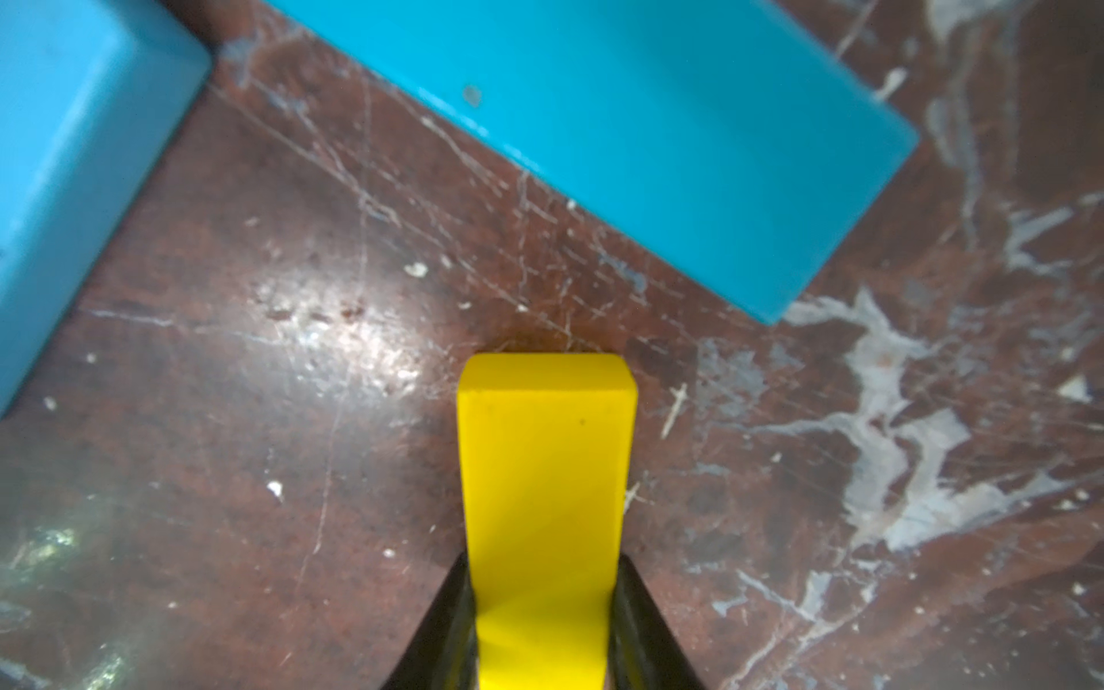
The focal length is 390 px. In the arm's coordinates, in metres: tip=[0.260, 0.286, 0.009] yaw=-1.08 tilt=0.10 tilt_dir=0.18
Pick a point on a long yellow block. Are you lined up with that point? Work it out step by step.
Long yellow block: at (546, 410)
Going straight down, the gripper lands at: (544, 565)
Offset right in the picture ≈ 0.000 m
Offset up in the picture ≈ 0.049 m
Picture right, in the arm's axes = (cos(yaw), sin(yaw)) = (cos(-1.08), sin(-1.08)) = (0.471, -0.882)
Picture up, in the arm's axes = (-sin(yaw), cos(yaw)) = (0.882, 0.471)
Move = offset right * picture right + offset up * picture up = 0.000 * (0.471, -0.882) + 0.049 * (0.882, 0.471) = (0.043, 0.023) m
Goal = tip + move = (0.260, 0.286) + (0.043, 0.023) = (0.303, 0.309) m
Length of the move = sqrt(0.043^2 + 0.023^2) = 0.049 m
Lined up (within 0.02 m)? 0.049 >= 0.02, so no
